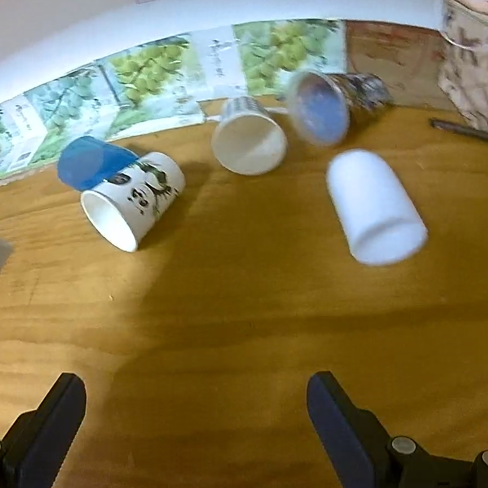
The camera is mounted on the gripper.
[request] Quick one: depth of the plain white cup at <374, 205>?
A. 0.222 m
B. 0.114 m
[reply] A
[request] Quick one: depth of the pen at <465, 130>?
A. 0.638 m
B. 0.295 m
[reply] B
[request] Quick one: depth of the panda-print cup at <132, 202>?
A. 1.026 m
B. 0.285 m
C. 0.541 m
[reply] B
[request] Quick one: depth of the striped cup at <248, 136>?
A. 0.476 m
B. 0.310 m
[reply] B
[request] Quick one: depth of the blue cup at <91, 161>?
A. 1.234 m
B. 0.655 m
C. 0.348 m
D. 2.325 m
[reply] C
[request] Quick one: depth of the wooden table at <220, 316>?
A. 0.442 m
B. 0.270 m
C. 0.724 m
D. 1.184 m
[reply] B
